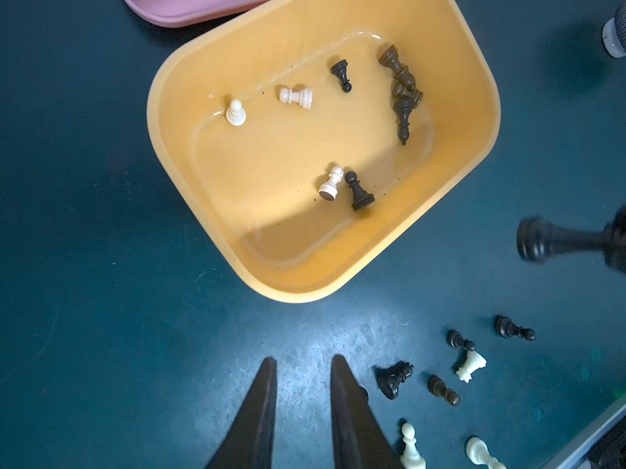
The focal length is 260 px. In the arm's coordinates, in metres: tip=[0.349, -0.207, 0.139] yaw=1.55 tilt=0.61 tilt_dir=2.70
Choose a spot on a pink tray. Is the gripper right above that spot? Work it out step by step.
Pink tray: pixel (179, 17)
Where the gripper would land: (261, 307)
Gap right in the picture ≈ -0.065 m
Gap up in the picture ≈ 0.210 m
Picture right, in the arm's axes = (cos(yaw), sin(yaw)) = (cos(1.55), sin(1.55)) = (0.021, 1.000)
Picture up, in the arm's axes = (-sin(yaw), cos(yaw)) = (-1.000, 0.021)
Move = gap right · picture right + gap up · picture up = -0.065 · (0.021, 1.000) + 0.210 · (-1.000, 0.021) = (-0.211, -0.061) m
New position = tip + move = (0.349, -0.207) + (-0.211, -0.061) = (0.138, -0.268) m
Distance to move = √((-0.211)² + (-0.061)²) = 0.220 m
Lined up (within 0.02 m)? 0.220 ≥ 0.02, so no
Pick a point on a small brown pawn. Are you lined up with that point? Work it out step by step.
Small brown pawn: pixel (438, 388)
Where the gripper would land: (261, 307)
Gap right in the picture ≈ 0.165 m
Gap up in the picture ≈ -0.080 m
Picture right, in the arm's axes = (cos(yaw), sin(yaw)) = (cos(1.55), sin(1.55)) = (0.021, 1.000)
Picture up, in the arm's axes = (-sin(yaw), cos(yaw)) = (-1.000, 0.021)
Move = gap right · picture right + gap up · picture up = 0.165 · (0.021, 1.000) + (-0.080) · (-1.000, 0.021) = (0.083, 0.163) m
New position = tip + move = (0.349, -0.207) + (0.083, 0.163) = (0.432, -0.044) m
Distance to move = √(0.083² + 0.163²) = 0.183 m
Lined up (within 0.02 m)? 0.183 ≥ 0.02, so no
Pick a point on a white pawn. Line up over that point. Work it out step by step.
White pawn: pixel (289, 96)
Where the gripper would land: (261, 307)
Gap right in the picture ≈ 0.021 m
Gap up in the picture ≈ 0.164 m
Picture right, in the arm's axes = (cos(yaw), sin(yaw)) = (cos(1.55), sin(1.55)) = (0.021, 1.000)
Picture up, in the arm's axes = (-sin(yaw), cos(yaw)) = (-1.000, 0.021)
Move = gap right · picture right + gap up · picture up = 0.021 · (0.021, 1.000) + 0.164 · (-1.000, 0.021) = (-0.164, 0.024) m
New position = tip + move = (0.349, -0.207) + (-0.164, 0.024) = (0.185, -0.183) m
Distance to move = √((-0.164)² + 0.024²) = 0.166 m
Lined up already (within 0.02 m)? 0.166 ≥ 0.02, so no
